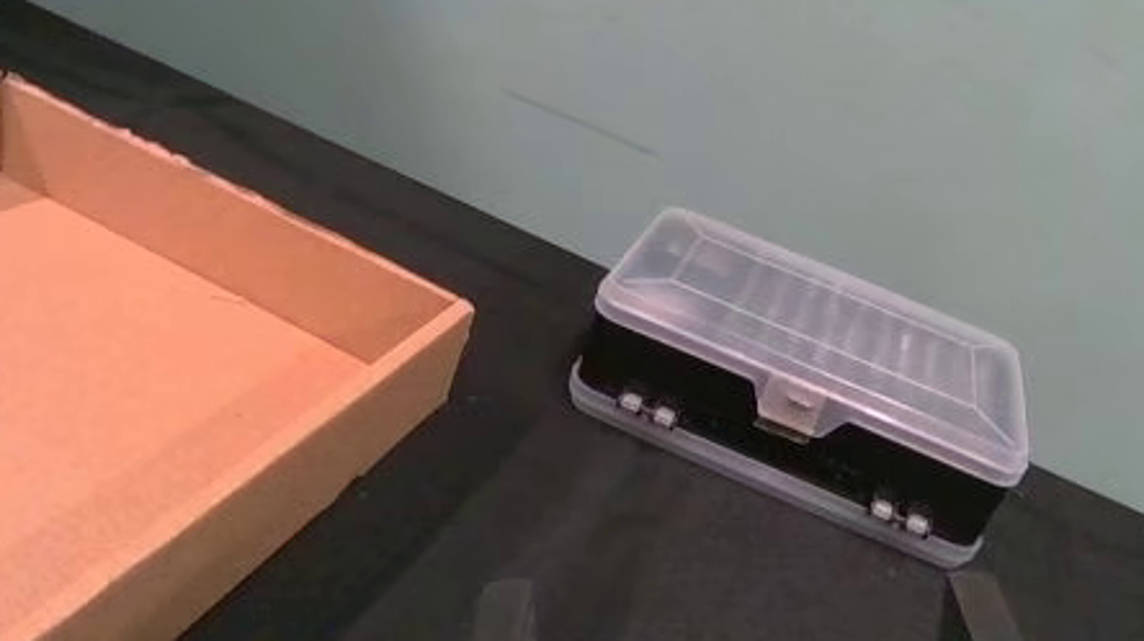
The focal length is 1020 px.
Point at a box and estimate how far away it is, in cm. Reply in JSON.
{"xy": [787, 374], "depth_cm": 33.9}
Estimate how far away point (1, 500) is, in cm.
25.8
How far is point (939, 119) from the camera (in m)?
0.65
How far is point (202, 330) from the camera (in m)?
0.34
